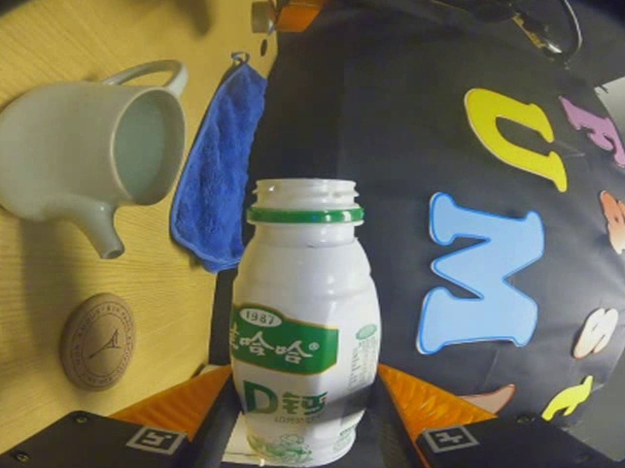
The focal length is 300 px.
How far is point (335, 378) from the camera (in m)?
0.101
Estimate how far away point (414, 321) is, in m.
0.497
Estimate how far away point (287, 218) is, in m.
0.091
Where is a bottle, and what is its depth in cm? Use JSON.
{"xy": [304, 327], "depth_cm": 9.2}
